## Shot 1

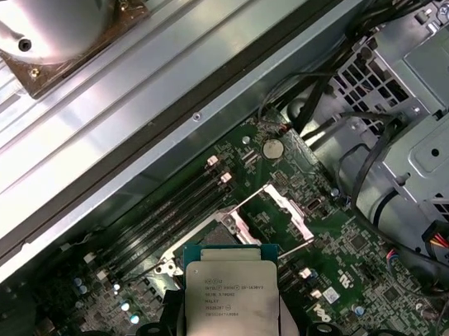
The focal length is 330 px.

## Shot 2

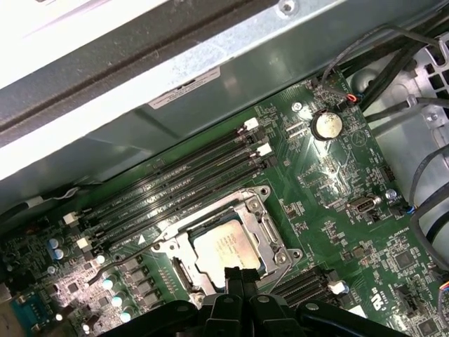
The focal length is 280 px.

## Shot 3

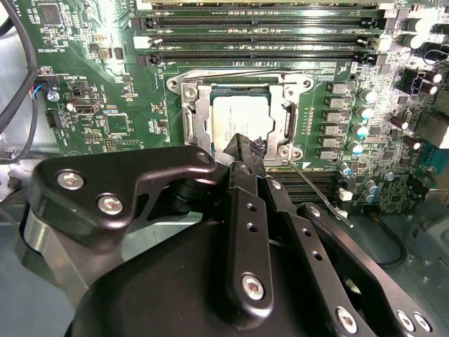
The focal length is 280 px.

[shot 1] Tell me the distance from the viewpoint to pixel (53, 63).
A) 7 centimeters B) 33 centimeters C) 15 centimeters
B)
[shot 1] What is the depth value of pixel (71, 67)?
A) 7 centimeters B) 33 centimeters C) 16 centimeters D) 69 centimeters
B)
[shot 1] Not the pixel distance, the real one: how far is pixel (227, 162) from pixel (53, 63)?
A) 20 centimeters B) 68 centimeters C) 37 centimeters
A)
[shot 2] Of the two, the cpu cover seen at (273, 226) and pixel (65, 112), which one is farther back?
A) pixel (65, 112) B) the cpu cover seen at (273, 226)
B)
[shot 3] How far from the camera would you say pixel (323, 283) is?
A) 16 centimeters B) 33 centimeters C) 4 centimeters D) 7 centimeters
D)
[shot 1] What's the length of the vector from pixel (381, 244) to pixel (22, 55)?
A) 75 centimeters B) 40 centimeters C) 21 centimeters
B)
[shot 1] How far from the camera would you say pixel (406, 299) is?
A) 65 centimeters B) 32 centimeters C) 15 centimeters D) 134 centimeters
B)
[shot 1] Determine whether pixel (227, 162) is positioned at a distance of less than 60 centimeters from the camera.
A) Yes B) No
A)
